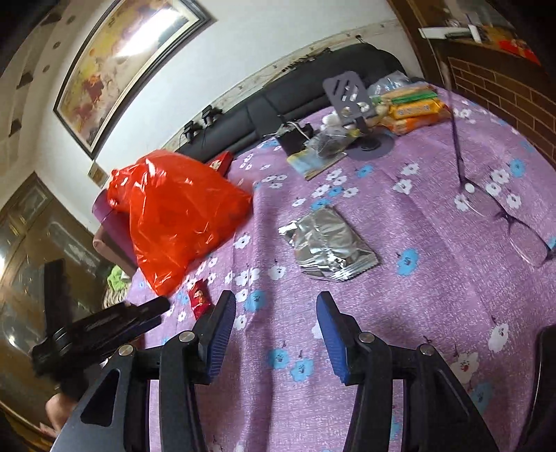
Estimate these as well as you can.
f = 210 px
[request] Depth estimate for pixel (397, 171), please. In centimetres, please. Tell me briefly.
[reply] In this image, the depth of pixel (397, 171) is roughly 22.9 centimetres.
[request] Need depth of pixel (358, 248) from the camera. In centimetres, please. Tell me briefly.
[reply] Measured from the camera, pixel (358, 248) is 18.8 centimetres away.
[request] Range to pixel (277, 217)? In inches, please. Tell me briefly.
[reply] The distance from the camera to pixel (277, 217) is 11.9 inches.
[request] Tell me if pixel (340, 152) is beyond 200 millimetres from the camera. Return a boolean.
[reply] True
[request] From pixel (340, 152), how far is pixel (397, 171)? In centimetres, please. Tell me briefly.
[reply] Straight-line distance, pixel (340, 152) to pixel (397, 171): 12.2 centimetres.
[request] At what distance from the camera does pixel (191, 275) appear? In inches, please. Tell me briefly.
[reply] In this image, the depth of pixel (191, 275) is roughly 13.5 inches.
